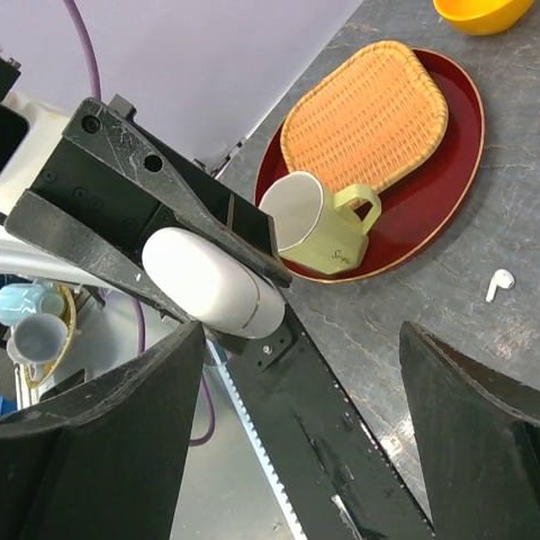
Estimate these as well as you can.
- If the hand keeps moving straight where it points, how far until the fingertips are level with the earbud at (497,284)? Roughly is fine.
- ~16 centimeters
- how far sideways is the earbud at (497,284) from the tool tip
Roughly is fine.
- 17 centimeters to the right
